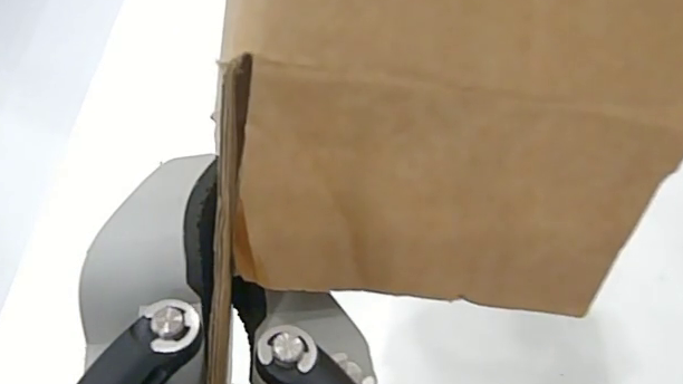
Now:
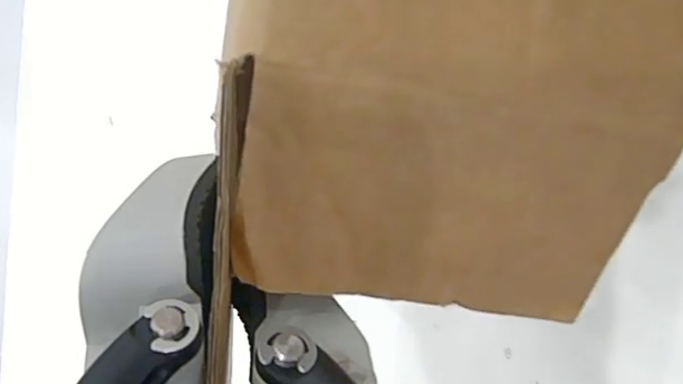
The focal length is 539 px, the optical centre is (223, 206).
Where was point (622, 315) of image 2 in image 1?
out of view
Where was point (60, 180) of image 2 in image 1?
[97, 201]
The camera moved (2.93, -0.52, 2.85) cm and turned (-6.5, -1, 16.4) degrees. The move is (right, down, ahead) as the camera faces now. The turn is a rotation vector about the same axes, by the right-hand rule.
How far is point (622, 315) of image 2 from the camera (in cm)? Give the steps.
Match in image 1: out of view, so can't triangulate
Estimated depth ≈ 21.6 cm
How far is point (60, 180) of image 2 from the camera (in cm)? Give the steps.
Match in image 1: (97, 201)
Lens distortion: small
Without the rotation = (97, 201) rotated by (6.5, 1, -16.4) degrees = (101, 175)
Disparity in x = 101 - 60 = 41 px
Pixels from centre = 101 - 223 = -122 px
Depth = (focal length · move right - pixels from centre · move ahead) / disparity = (539 · 2.93 - (-122) · 2.85) / 41 = (1579.27 - (-347.7)) / 41 = 1926.97 / 41 = 47.0 cm
